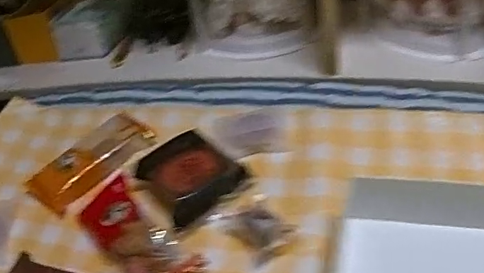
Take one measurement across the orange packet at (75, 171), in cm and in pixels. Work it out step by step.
Physical span ~ 12.7 cm
Opposite edges: (39, 201), (139, 121)
Span in pixels = sqrt((139 - 39)**2 + (201 - 121)**2) = 128 px
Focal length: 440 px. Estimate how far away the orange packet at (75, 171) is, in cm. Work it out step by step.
Distance = focal length * physical span / span in pixels = 440 * 12.7 / 128 = 43.7 cm
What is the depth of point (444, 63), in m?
0.438
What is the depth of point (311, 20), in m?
0.511
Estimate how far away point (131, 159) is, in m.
0.436
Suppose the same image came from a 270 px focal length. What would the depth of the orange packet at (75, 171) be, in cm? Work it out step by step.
Distance = focal length * physical span / span in pixels = 270 * 12.7 / 128 = 26.8 cm
